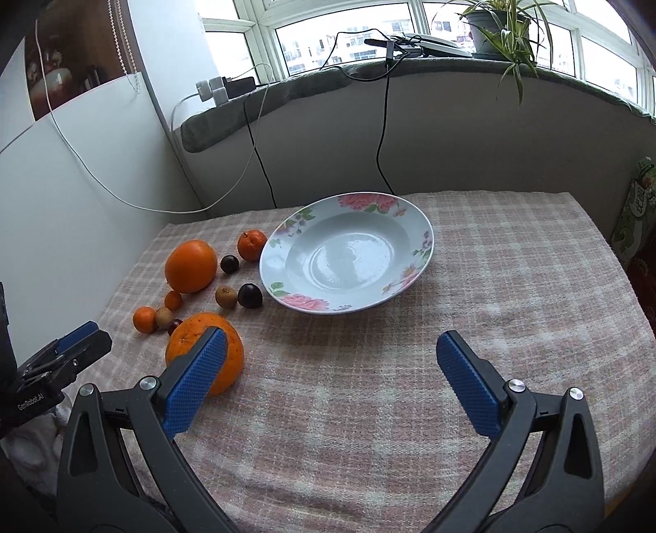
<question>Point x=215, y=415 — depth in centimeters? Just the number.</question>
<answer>17.3</answer>
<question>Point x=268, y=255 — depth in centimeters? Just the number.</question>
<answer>27.1</answer>
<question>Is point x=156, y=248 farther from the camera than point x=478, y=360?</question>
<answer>yes</answer>
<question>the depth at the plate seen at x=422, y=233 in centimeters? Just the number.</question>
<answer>23.9</answer>
